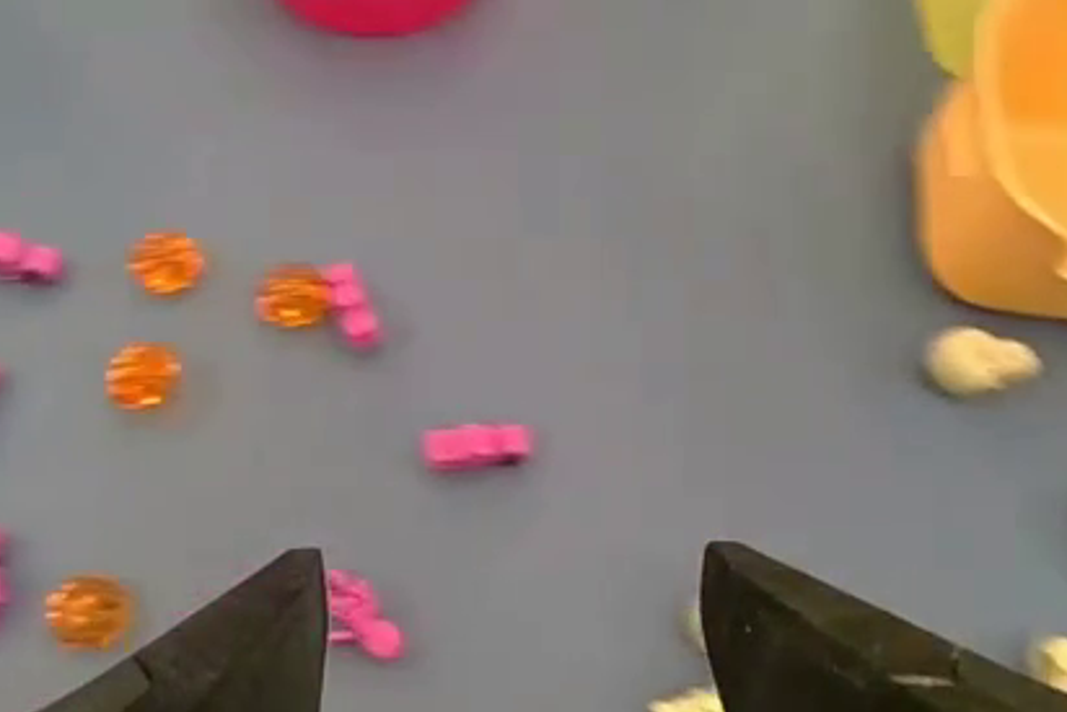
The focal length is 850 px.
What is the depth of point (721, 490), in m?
0.282
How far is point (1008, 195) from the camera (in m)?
0.254
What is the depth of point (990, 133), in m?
0.262
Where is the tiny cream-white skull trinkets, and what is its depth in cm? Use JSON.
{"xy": [977, 361], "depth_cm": 27.9}
